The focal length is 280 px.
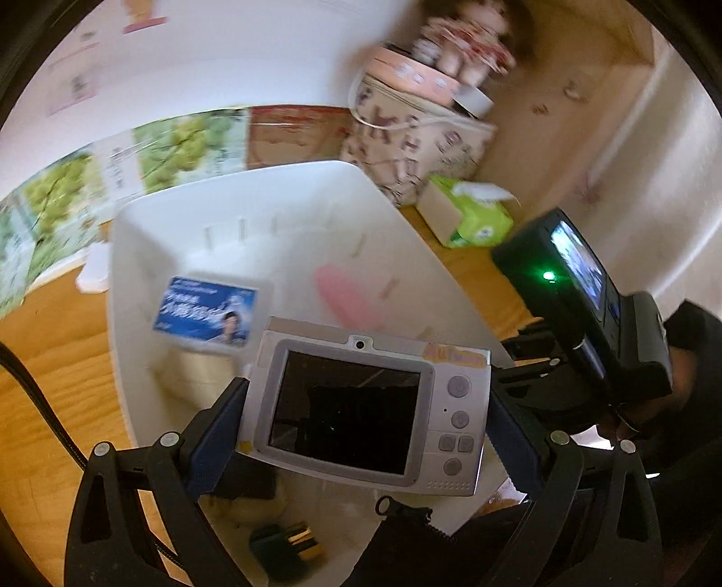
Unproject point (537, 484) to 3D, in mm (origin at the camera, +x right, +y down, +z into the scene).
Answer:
(51, 52, 55)

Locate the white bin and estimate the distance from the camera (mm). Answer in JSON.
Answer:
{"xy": [280, 190], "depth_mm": 262}

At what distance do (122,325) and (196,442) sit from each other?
0.418 feet

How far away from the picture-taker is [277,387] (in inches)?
3.75

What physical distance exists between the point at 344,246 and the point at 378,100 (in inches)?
8.39

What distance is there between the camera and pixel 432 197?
38.8 centimetres

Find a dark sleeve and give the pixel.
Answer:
(695, 379)

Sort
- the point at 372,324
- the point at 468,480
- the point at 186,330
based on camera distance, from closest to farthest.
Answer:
the point at 468,480 → the point at 186,330 → the point at 372,324

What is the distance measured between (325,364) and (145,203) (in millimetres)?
220

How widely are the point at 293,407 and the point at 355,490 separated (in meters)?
0.145

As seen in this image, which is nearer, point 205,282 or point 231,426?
point 231,426

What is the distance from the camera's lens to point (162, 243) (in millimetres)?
219

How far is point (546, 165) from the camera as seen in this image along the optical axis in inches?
12.89

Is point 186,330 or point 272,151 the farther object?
point 272,151

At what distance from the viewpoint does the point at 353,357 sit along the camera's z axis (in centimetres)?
9.9

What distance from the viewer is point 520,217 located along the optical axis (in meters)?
0.404

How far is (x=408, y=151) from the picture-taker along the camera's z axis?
0.325 metres

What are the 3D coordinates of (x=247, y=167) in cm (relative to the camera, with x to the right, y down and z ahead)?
(-17.5, -20.6, 36.3)

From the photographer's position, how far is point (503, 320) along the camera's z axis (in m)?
0.359
